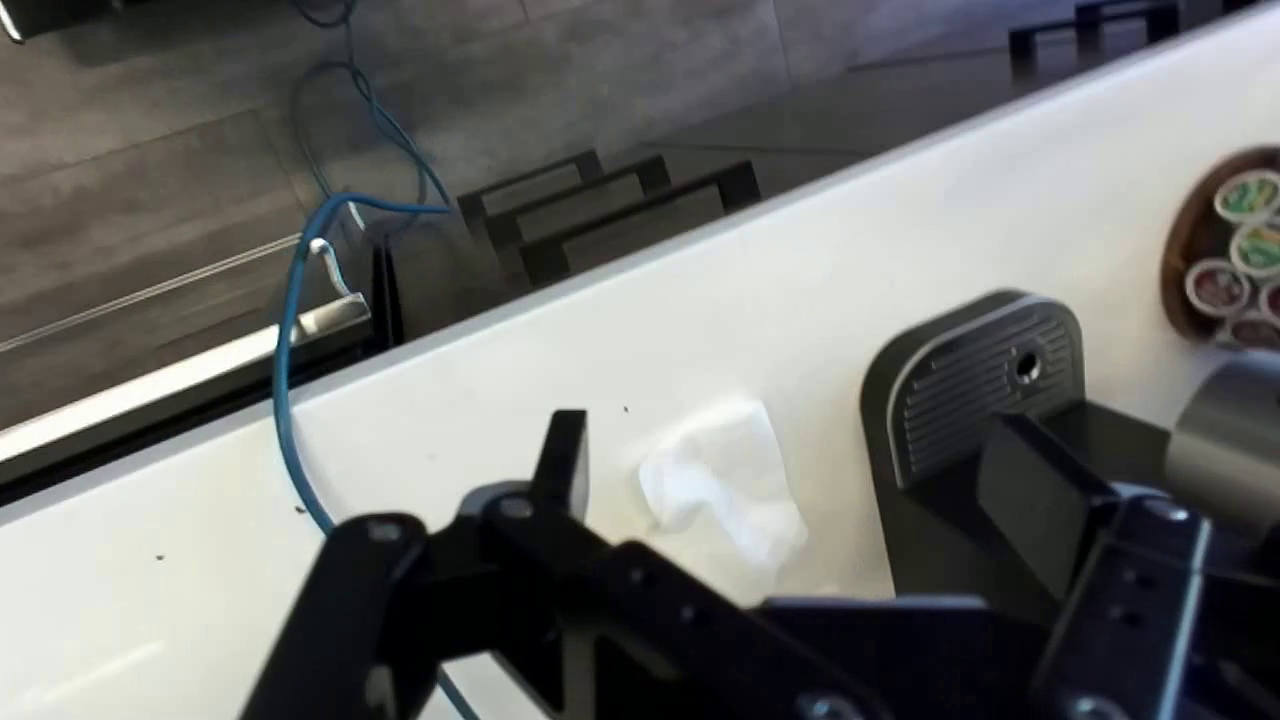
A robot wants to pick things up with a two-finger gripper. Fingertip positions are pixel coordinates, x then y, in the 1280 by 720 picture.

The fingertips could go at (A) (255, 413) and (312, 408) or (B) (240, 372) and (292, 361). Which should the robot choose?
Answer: A

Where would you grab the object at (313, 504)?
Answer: [[267, 452], [316, 441]]

